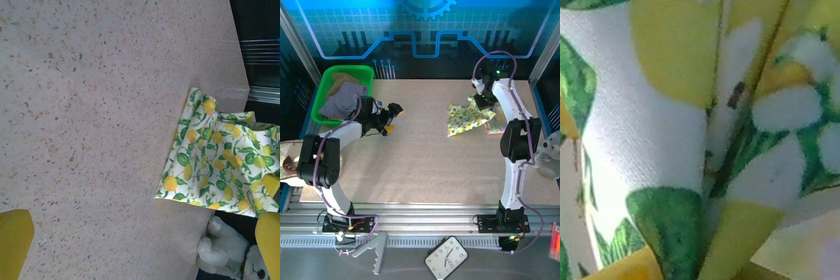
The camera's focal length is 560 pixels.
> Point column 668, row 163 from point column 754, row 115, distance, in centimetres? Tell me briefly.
About 1.3cm apart.
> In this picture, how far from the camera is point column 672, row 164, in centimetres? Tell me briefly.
Close to 7.2cm.
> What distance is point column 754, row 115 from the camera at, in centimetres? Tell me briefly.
I'd estimate 7.3cm.
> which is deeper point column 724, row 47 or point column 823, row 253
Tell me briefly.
Point column 823, row 253 lies farther out.
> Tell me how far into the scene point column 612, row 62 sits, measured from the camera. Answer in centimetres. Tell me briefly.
The camera is 7.1cm from point column 612, row 62.
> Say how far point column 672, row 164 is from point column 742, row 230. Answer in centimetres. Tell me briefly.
Somewhere around 1.2cm.
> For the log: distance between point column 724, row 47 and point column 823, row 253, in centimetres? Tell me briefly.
It's about 16.2cm.
